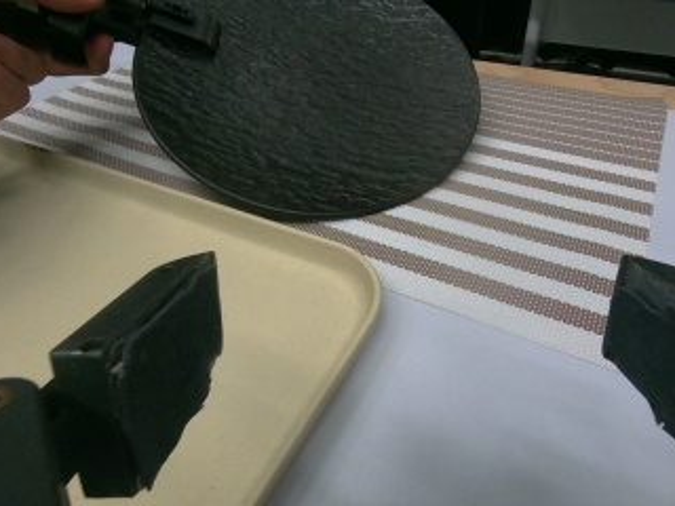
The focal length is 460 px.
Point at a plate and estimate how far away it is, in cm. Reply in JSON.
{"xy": [311, 95], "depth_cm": 28.4}
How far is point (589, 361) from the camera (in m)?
0.17
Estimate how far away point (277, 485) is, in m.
0.14
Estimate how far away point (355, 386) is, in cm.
16.9
